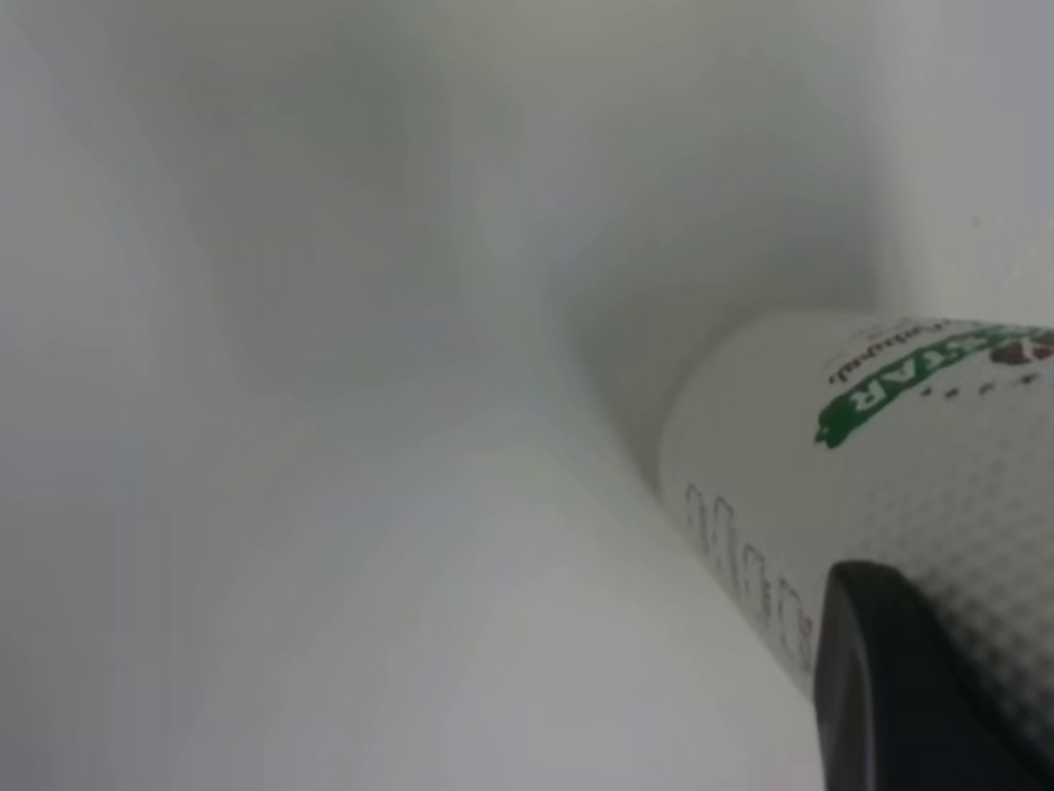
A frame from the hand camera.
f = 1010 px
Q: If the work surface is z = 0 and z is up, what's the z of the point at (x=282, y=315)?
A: around 0.0 cm
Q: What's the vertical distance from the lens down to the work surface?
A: around 21.8 cm
